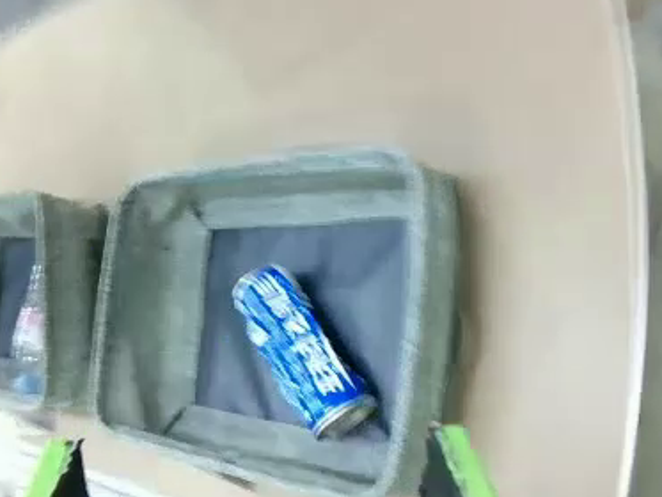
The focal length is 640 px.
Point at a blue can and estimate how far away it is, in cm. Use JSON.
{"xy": [332, 400], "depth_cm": 42.3}
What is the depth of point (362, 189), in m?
0.48
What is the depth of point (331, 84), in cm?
53.3
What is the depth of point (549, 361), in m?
0.38
